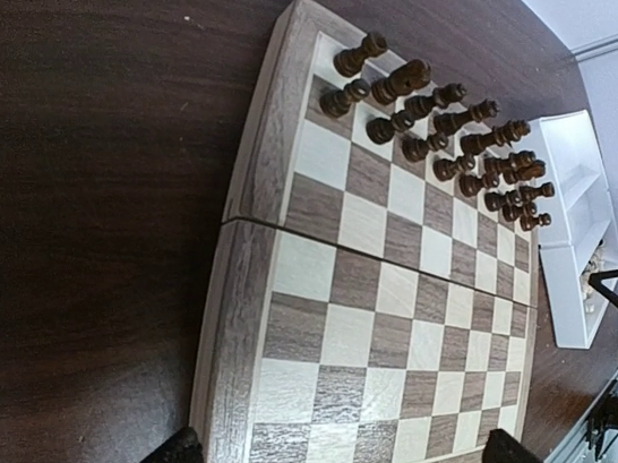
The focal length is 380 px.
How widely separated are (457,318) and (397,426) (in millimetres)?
82

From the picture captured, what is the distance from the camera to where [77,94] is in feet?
0.497

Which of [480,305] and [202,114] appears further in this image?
[480,305]

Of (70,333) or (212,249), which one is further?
(212,249)

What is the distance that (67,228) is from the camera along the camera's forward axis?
0.144 metres

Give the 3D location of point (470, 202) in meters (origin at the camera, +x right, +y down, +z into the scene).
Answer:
(0.116, -0.022, 0.259)

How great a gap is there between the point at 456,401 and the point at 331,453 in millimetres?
105

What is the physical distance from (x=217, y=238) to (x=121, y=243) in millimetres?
47

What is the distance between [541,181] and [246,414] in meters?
0.357

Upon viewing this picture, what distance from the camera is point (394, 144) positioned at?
0.729 feet

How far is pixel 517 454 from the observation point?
6.8cm

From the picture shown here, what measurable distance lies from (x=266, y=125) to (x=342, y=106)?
4.2 cm

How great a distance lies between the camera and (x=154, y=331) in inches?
6.25

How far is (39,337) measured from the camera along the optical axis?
0.426 feet

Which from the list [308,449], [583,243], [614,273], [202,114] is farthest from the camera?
[583,243]

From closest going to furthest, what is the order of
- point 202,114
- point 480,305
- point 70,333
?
point 70,333 < point 202,114 < point 480,305

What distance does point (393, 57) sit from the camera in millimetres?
237

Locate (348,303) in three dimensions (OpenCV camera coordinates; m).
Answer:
(0.019, 0.036, 0.187)

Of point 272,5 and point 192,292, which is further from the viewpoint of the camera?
point 272,5

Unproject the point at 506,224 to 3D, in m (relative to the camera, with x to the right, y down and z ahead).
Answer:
(0.163, -0.007, 0.286)

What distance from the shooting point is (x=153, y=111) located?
0.172 metres

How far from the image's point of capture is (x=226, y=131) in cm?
19.2

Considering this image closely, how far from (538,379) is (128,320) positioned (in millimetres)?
404
